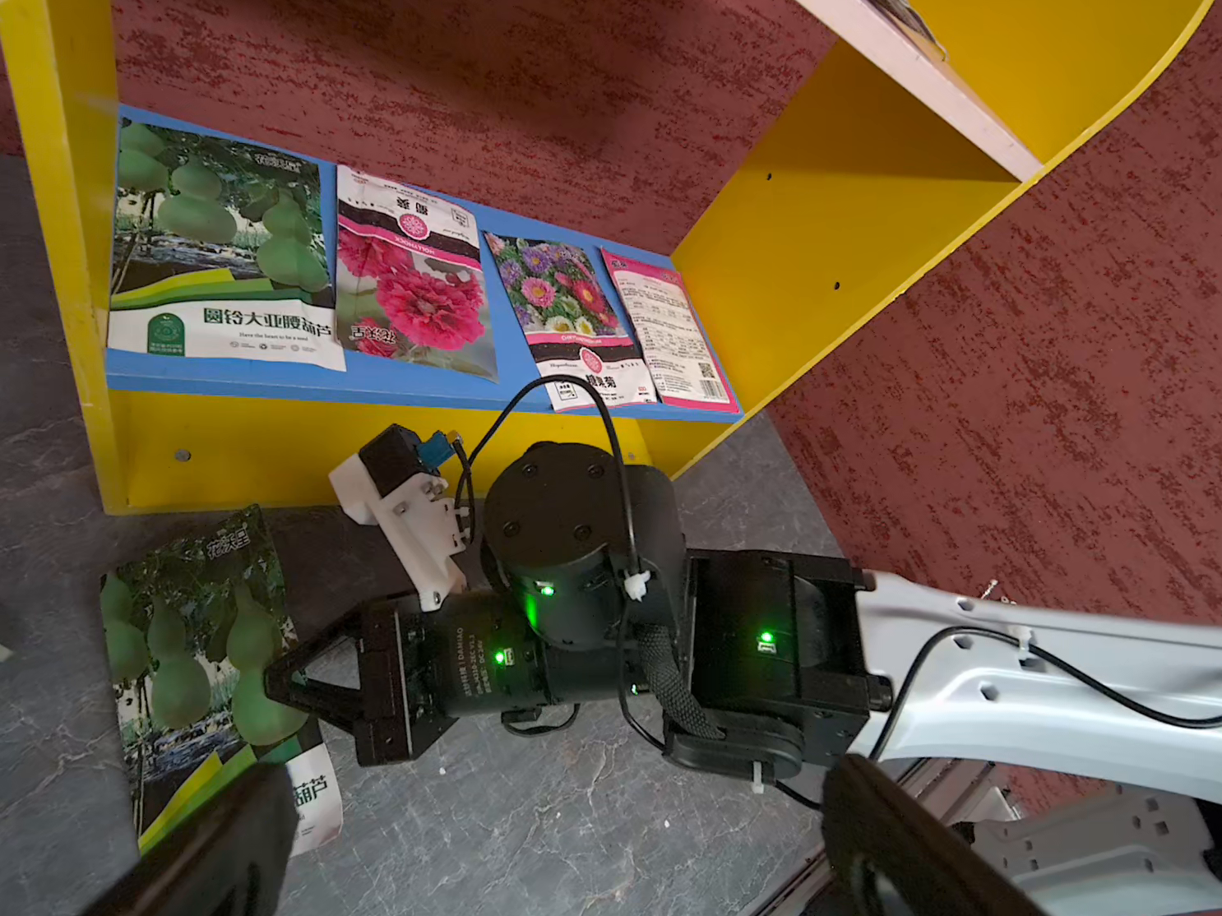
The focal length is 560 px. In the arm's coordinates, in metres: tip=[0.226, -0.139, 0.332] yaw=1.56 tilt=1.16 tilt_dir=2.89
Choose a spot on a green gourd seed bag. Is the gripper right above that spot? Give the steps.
Green gourd seed bag: pixel (199, 657)
Where the gripper would land: (293, 869)
Gap right in the picture ≈ -0.082 m
Gap up in the picture ≈ 0.100 m
Picture right, in the arm's axes = (cos(yaw), sin(yaw)) = (cos(1.56), sin(1.56)) = (0.011, 1.000)
Picture up, in the arm's axes = (-sin(yaw), cos(yaw)) = (-1.000, 0.011)
Move = gap right * picture right + gap up * picture up = -0.082 * (0.011, 1.000) + 0.100 * (-1.000, 0.011) = (-0.101, -0.081) m
Target = tip + move = (0.226, -0.139) + (-0.101, -0.081) = (0.125, -0.220) m
Length of the move = sqrt((-0.101)^2 + (-0.081)^2) = 0.129 m
Lined up (within 0.02 m)? 0.129 >= 0.02, so no
